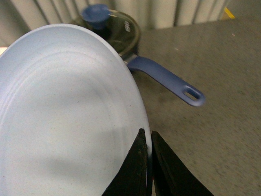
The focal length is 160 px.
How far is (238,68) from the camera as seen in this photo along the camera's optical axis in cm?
38.6

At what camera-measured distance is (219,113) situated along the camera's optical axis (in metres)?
0.327

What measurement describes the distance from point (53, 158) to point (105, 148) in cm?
5.3

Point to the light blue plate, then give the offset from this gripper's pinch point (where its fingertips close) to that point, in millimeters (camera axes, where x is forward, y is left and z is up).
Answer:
(70, 114), offset (41, 61, 10)

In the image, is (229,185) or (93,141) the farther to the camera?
(229,185)

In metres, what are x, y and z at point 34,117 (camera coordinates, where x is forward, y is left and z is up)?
(0.160, 0.095, -0.018)

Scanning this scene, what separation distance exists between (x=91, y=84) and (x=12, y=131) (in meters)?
0.105

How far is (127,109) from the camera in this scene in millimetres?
116

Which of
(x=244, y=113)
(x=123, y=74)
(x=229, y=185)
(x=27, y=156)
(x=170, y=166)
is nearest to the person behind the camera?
(x=170, y=166)

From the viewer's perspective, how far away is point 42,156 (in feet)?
0.481

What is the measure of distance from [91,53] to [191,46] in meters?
0.372

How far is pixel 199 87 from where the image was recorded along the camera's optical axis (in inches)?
14.29

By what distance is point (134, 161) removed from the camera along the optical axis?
2.88 inches

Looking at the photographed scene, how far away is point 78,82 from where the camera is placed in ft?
0.477

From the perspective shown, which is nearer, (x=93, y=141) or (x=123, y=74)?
(x=123, y=74)

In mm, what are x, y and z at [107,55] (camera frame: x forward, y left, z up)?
(119, 17, 32)

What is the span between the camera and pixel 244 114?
1.059ft

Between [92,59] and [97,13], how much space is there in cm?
22.0
